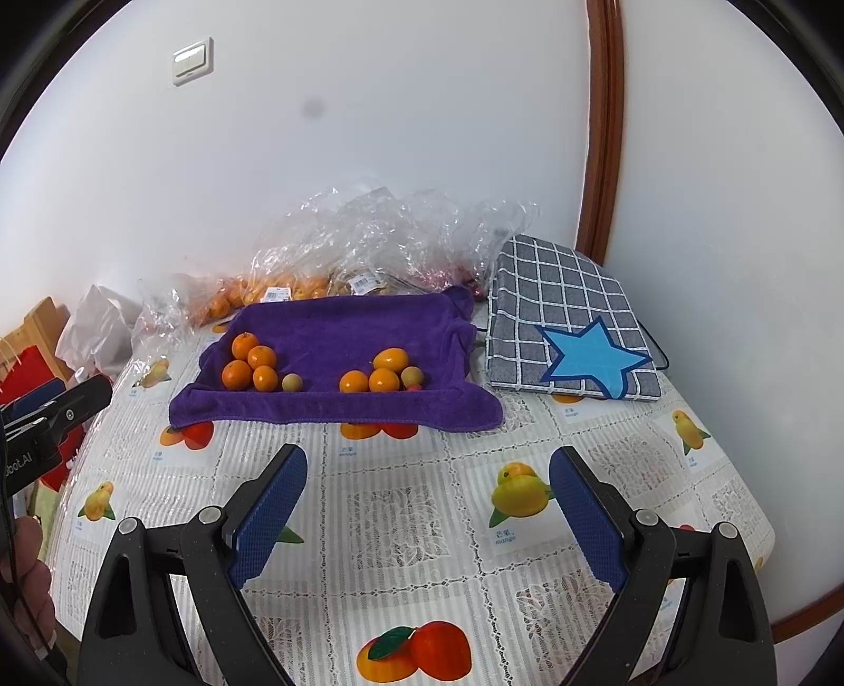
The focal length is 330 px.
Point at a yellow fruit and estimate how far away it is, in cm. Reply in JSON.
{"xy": [394, 358], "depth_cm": 38.0}
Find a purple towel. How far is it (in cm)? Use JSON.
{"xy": [320, 339], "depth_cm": 45.0}
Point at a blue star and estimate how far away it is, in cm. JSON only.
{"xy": [590, 353], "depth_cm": 39.2}
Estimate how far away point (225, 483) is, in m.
0.27
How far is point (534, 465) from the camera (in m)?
0.30
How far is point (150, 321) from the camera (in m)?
0.40
